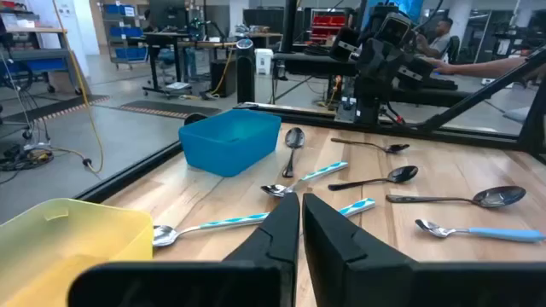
Prompt: Estimate the distance from the camera to the surface at x=145, y=202.
a: 1.3 feet b: 2.6 feet
Response: a: 1.3 feet

Prompt: Estimate the distance from the camera to the surface at x=279, y=243.
a: 0.3 feet b: 0.2 feet
Response: b: 0.2 feet

Prompt: Estimate the distance from the camera to the blue-handled spoon at x=222, y=223.
a: 1.1 feet b: 1.8 feet c: 2.9 feet
Response: a: 1.1 feet

